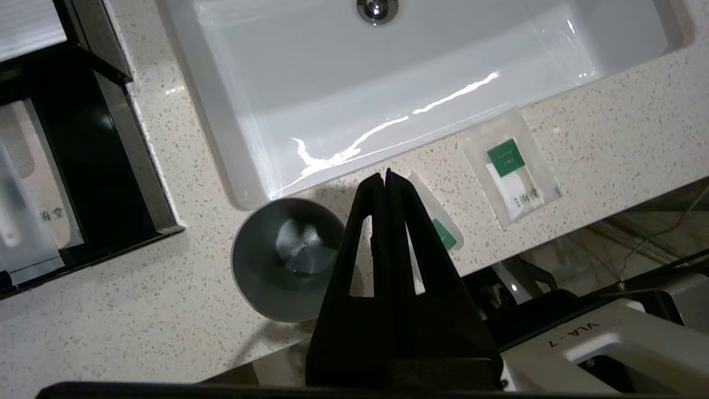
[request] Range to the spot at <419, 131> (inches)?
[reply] 19.5 in
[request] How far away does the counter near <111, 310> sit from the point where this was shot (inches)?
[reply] 12.7 in
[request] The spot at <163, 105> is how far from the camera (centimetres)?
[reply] 33.8 cm
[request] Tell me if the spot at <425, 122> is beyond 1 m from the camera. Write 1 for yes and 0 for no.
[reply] 0
